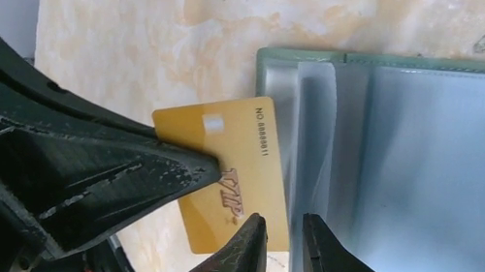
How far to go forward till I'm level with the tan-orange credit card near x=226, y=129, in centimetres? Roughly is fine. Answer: 5 centimetres
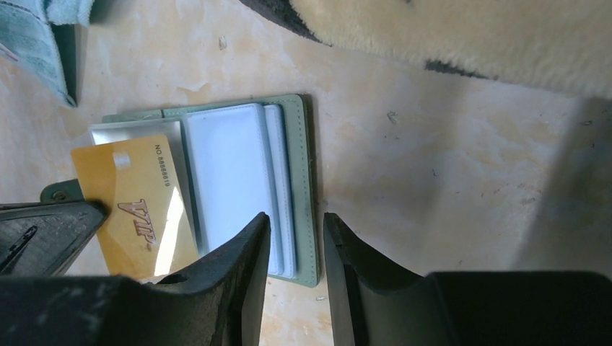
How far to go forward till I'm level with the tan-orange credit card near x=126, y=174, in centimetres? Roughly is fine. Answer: 4 centimetres
